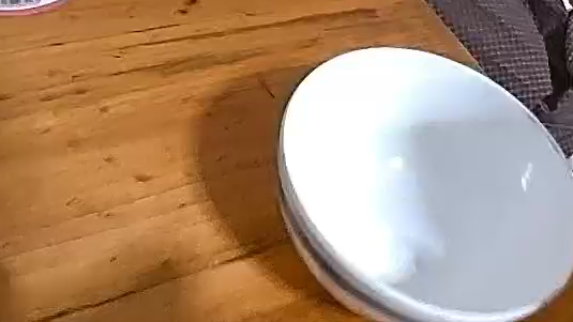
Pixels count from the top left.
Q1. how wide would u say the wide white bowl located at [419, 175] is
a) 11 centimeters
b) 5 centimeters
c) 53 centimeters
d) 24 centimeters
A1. a

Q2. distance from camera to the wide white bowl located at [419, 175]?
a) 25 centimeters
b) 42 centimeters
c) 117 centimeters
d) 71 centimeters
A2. a

